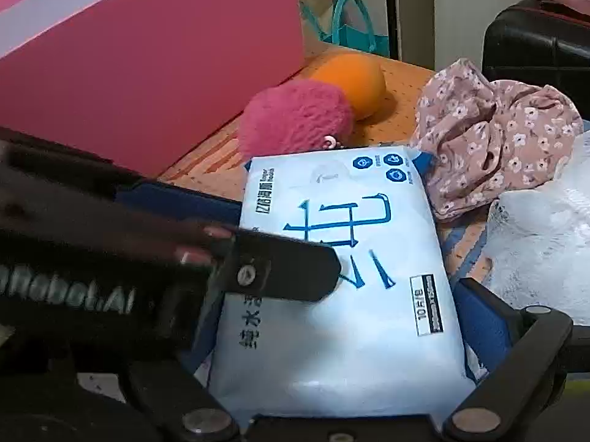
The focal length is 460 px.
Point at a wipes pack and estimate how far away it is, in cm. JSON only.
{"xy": [380, 346], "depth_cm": 11.7}
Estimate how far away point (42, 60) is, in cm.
16.9
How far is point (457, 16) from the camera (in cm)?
96.5
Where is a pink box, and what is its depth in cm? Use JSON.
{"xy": [128, 50], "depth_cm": 20.7}
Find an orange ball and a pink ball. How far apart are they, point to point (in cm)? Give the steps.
Orange ball: pixel (356, 72), depth ~ 25.4 cm
Pink ball: pixel (291, 117), depth ~ 22.4 cm
Difference in the image plane ~ 4.5 cm
Depth difference = 25.4 - 22.4 = 3.0 cm
Distance = sqrt(difference in the image plane**2 + depth difference**2) = sqrt(4.5**2 + 3.0**2) = 5.4 cm
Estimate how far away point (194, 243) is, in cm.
8.8
